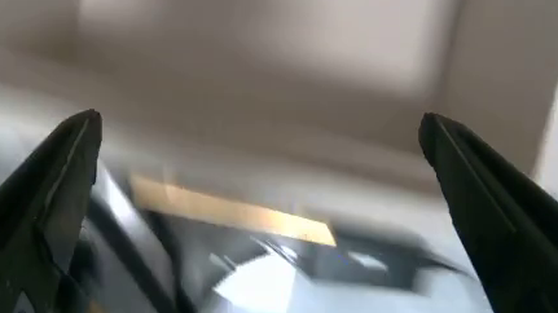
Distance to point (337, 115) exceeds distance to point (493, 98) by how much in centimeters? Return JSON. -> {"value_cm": 7.7}
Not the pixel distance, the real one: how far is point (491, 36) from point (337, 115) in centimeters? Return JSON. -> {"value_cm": 13.2}
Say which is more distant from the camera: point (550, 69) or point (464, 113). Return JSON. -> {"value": "point (464, 113)"}
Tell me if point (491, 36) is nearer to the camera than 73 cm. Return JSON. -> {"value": true}
